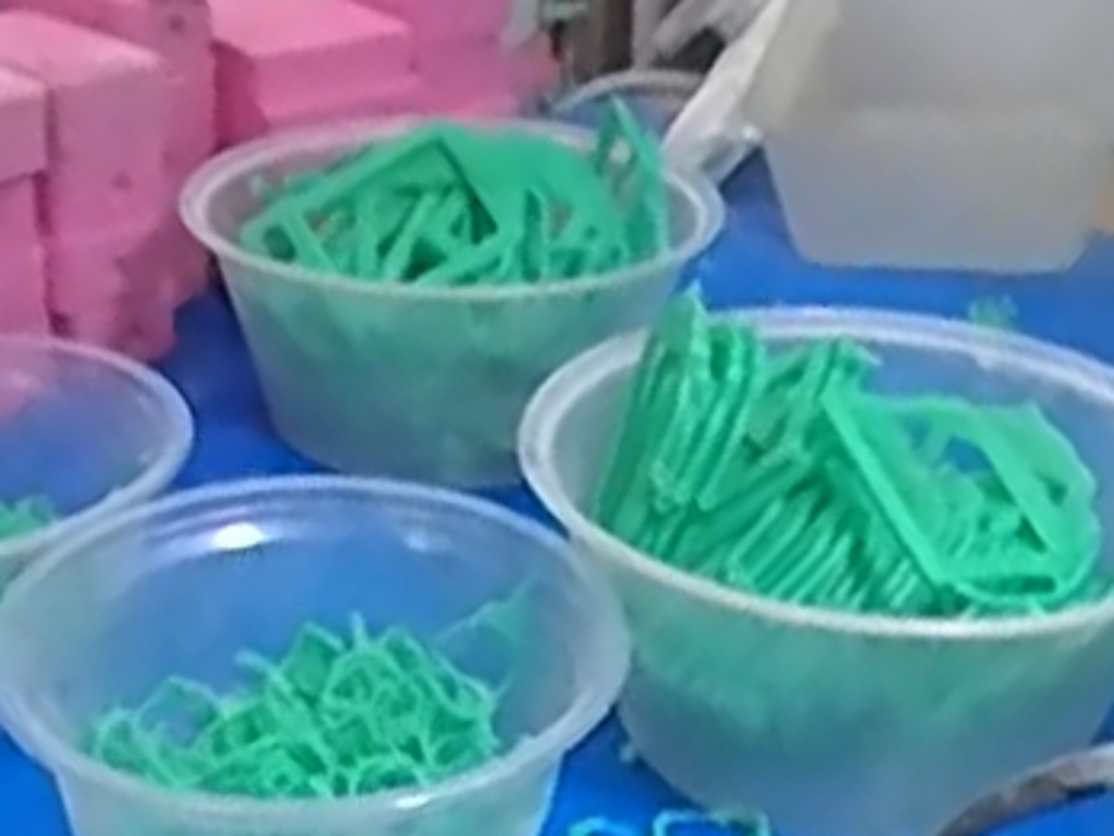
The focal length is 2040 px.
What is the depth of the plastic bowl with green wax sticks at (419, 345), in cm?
66.1
